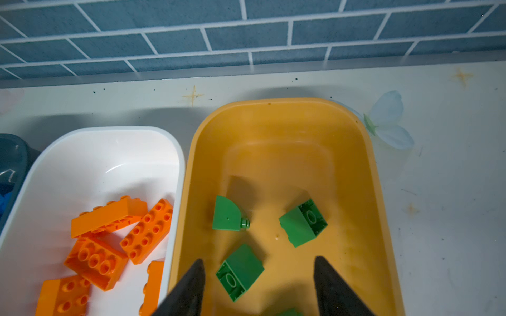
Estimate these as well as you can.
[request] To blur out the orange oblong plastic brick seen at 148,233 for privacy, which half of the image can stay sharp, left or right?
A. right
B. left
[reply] A.
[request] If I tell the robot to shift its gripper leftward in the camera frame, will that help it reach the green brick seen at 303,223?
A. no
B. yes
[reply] A.
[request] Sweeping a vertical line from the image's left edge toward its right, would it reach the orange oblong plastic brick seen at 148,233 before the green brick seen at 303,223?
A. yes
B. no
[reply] A.
